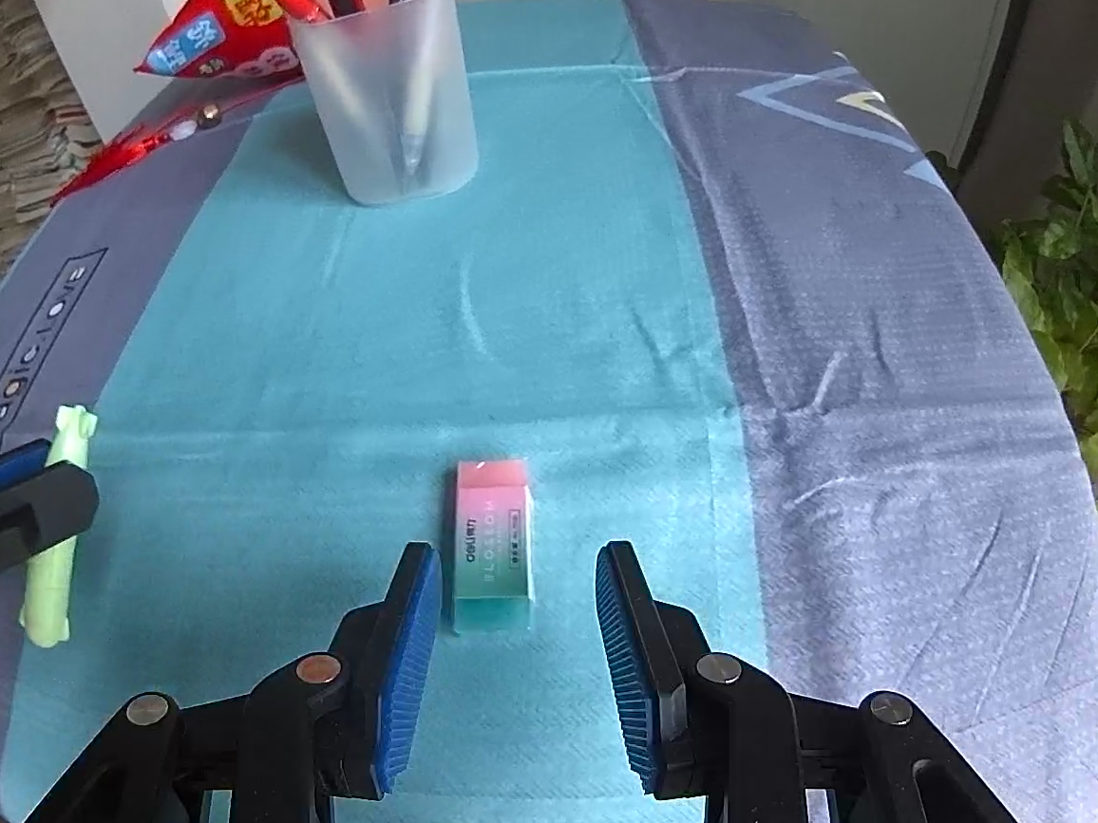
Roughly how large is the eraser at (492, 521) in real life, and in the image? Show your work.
True span ~ 4.6 cm
Edge pixels: (492, 461), (492, 629)
Span in the image = 629 - 461 = 168 px
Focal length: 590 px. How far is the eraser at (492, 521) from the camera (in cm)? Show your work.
Distance = focal length * true span / span in the image = 590 * 4.6 / 168 = 16.2 cm
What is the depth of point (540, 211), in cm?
23.7
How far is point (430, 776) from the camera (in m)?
0.125
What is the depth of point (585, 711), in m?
0.132
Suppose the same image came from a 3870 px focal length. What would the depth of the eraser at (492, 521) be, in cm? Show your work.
Distance = focal length * true span / span in the image = 3870 * 4.6 / 168 = 106.0 cm
